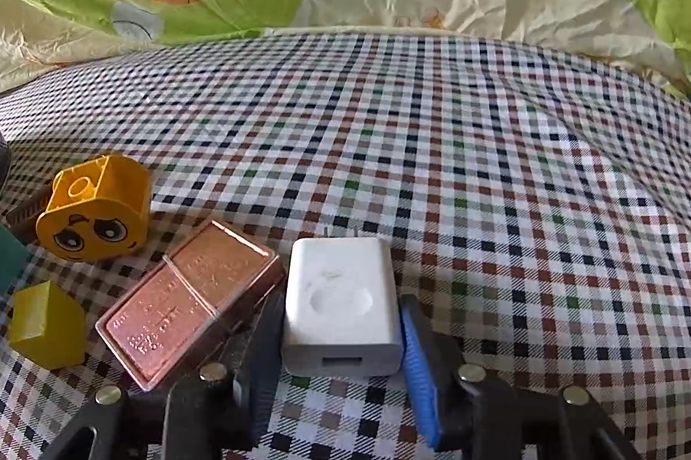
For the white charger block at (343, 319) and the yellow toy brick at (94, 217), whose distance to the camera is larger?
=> The yellow toy brick is further.
